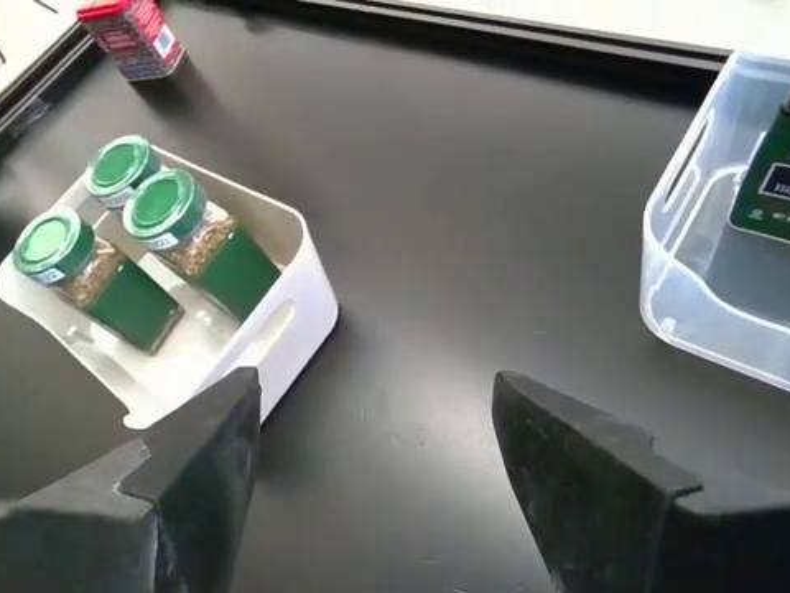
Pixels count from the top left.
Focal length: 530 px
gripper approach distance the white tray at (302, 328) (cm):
18
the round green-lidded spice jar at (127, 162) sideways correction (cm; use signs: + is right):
-13
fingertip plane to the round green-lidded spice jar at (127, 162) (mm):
214
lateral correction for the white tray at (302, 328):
left
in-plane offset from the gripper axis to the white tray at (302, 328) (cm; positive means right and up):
-3, -7
